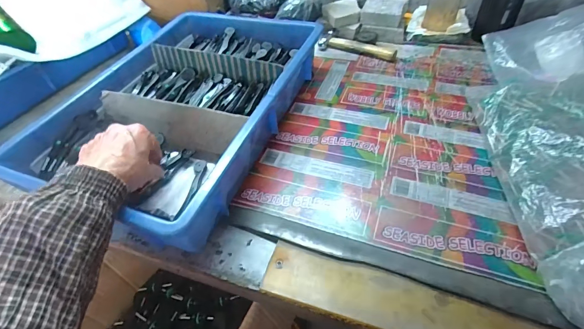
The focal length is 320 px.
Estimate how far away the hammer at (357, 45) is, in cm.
63.0
